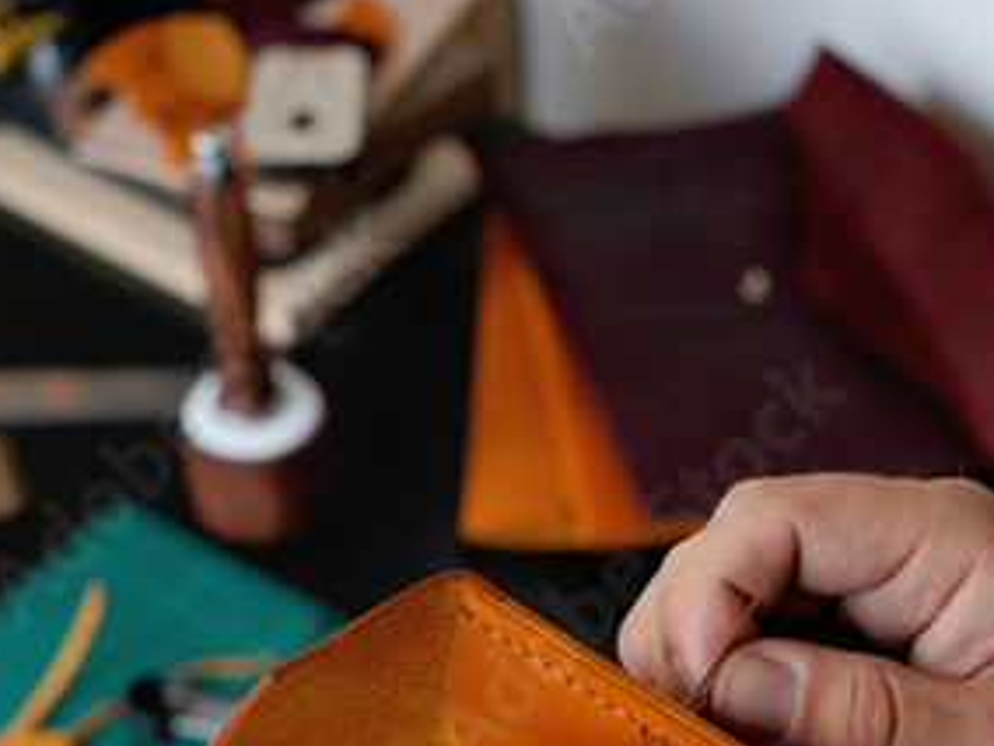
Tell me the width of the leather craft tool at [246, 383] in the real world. 6.1 cm
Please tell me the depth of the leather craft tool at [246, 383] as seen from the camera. 116.8 cm
